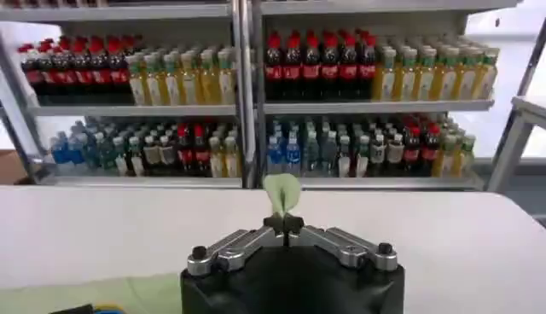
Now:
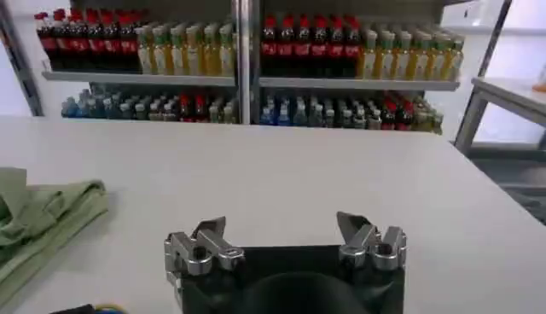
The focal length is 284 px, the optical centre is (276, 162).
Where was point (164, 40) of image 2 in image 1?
[158, 68]
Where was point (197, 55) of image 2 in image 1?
[194, 82]
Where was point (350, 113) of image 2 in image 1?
[367, 139]
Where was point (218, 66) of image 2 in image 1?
[218, 93]
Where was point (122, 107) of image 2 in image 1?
[115, 141]
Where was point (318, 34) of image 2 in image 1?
[329, 53]
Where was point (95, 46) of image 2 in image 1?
[83, 78]
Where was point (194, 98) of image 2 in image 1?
[192, 128]
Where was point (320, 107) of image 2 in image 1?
[333, 134]
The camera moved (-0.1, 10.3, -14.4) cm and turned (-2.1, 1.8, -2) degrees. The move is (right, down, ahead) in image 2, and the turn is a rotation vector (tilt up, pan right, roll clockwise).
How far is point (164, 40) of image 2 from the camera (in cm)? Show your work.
Match in image 1: (158, 68)
Lens distortion: small
With the camera's turn undone = (158, 68) rotated by (2.1, -1.8, 2) degrees = (149, 51)
Parallax in x = 149 − 164 = -15 px
Pixels from centre = 149 − 276 = -127 px
Depth = (focal length × move right − pixels from centre × move ahead) / parallax = (284 × (-0.1) − (-127) × (-14.4)) / (-15) = (-28.4 − 1828.8) / (-15) = -1857.2 / (-15) = 123.8 cm
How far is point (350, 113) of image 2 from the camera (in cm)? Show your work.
Match in image 1: (367, 139)
Lens distortion: small
With the camera's turn undone = (367, 139) rotated by (2.1, -1.8, 2) degrees = (358, 132)
Parallax in y = 132 − 113 = 19 px
Pixels from centre = 132 − 162 = -30 px
Depth = (focal length × move down − pixels from centre × move ahead) / parallax = (284 × 10.3 − (-30) × (-14.4)) / 19 = (2925.2 − 432) / 19 = 2493.2 / 19 = 131.2 cm
